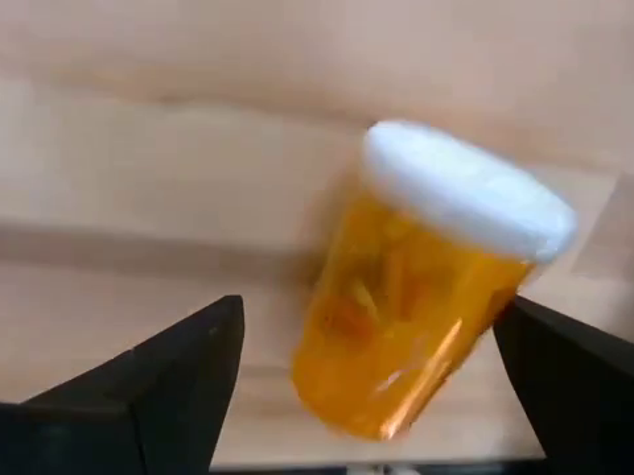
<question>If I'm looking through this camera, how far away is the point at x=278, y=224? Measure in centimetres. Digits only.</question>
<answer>11.5</answer>
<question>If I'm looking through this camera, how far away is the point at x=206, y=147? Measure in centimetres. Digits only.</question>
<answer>10.2</answer>
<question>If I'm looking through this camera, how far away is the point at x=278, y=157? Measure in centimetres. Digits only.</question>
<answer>10.5</answer>
